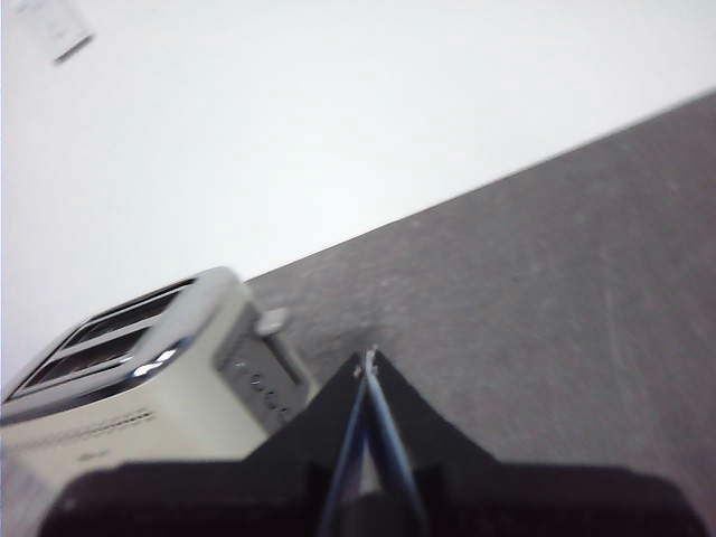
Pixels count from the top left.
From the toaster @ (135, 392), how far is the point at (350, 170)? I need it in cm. Approx. 53.9 cm
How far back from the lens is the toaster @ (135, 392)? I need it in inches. Approx. 14.2 in
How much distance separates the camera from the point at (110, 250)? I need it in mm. Approx. 971 mm
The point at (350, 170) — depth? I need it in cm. Approx. 82.0 cm
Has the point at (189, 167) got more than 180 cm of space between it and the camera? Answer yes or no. No
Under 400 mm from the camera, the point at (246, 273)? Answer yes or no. No
